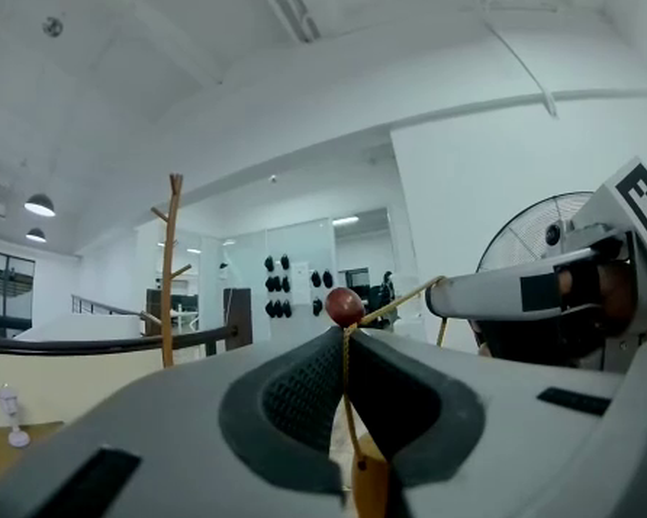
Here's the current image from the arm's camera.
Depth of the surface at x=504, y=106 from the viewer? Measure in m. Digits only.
0.867
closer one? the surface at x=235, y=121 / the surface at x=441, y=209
surface at x=441, y=209
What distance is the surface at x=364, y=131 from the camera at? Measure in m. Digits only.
1.203
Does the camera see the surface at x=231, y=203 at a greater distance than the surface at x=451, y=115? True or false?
True.
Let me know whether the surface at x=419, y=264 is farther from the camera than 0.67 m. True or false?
True.
